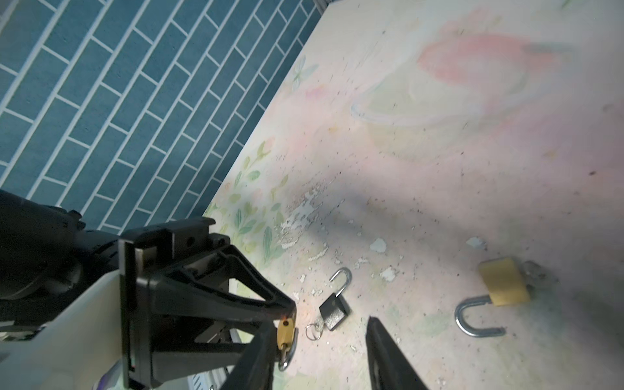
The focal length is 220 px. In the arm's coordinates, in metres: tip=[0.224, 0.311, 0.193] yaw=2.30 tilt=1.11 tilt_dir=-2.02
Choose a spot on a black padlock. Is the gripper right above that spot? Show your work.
Black padlock: at (334, 309)
Going straight down, the gripper lands at: (424, 332)
Offset right in the image ≈ -0.096 m
Offset up in the image ≈ 0.024 m
Image right, in the arm's axes = (cos(yaw), sin(yaw)) = (cos(2.30), sin(2.30)) = (-0.666, 0.746)
Image up, in the arm's axes = (-sin(yaw), cos(yaw)) = (-0.746, -0.666)
Move = offset right × image right + offset up × image up = -0.096 × (-0.666, 0.746) + 0.024 × (-0.746, -0.666) = (0.046, -0.088) m
Goal = tip + move = (0.224, 0.311) + (0.046, -0.088) = (0.270, 0.223) m
Distance to move = √(0.046² + (-0.088)²) = 0.099 m
Lined up (within 0.02 m)? 0.099 ≥ 0.02, so no
